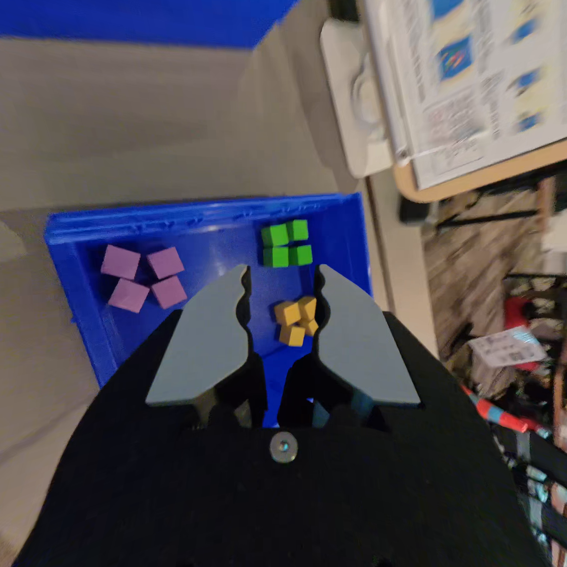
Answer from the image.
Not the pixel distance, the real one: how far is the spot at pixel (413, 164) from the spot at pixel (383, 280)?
I'd say 9.2 inches.
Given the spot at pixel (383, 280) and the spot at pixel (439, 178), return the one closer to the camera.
It looks like the spot at pixel (439, 178) is nearer.
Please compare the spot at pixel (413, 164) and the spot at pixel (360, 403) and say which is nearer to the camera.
The spot at pixel (360, 403) is closer to the camera.
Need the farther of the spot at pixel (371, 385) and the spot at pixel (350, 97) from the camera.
My answer is the spot at pixel (350, 97).
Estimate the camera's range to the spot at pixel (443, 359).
That's 95.2 inches.
